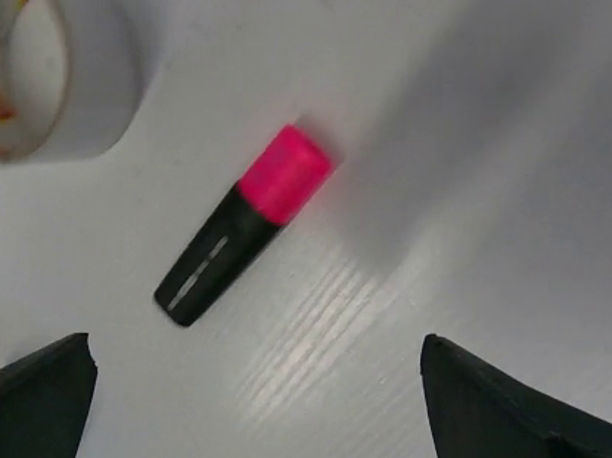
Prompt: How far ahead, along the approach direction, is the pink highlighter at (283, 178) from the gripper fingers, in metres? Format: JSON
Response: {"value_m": 0.096}

